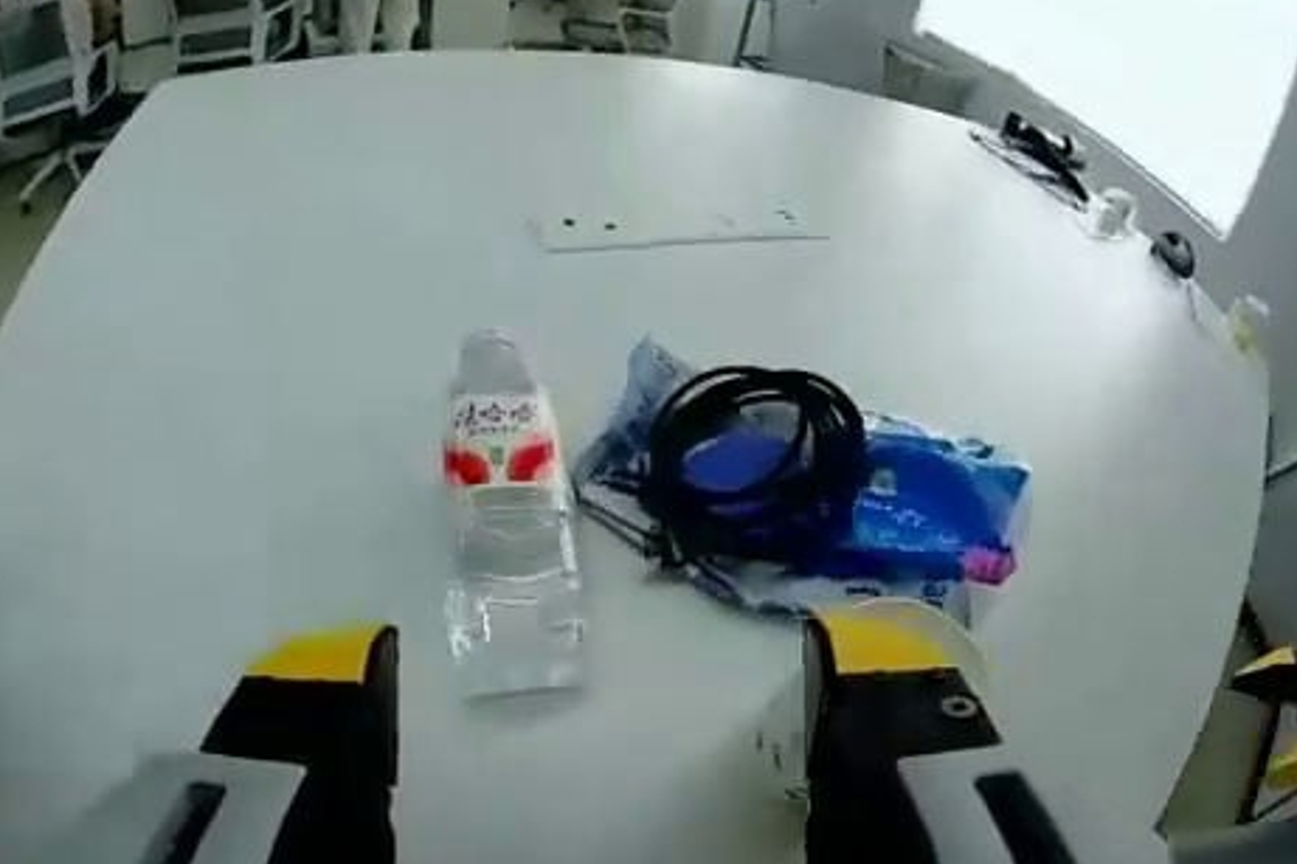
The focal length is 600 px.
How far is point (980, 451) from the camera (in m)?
0.296
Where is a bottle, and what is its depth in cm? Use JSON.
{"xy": [516, 589], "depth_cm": 19.3}
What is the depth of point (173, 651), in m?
0.180
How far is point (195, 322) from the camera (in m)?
0.318
